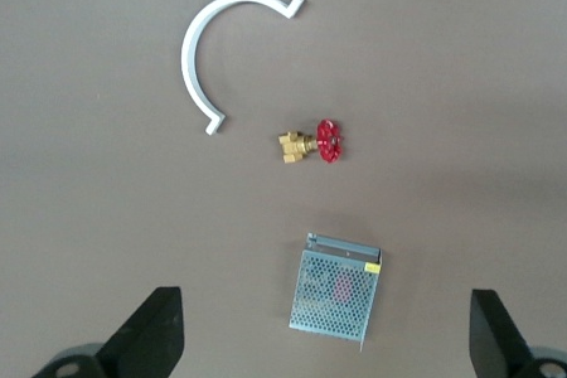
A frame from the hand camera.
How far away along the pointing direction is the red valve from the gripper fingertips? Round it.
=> 41 centimeters.
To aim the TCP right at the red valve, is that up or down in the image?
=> Up.
